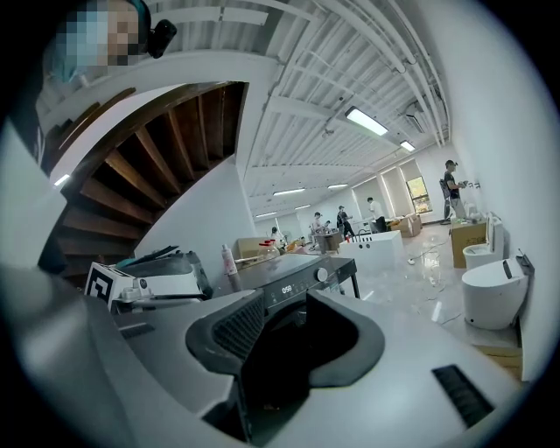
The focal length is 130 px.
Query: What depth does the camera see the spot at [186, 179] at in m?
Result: 1.57m
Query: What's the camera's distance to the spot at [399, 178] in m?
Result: 3.56m
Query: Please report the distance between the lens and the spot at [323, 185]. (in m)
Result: 4.75m
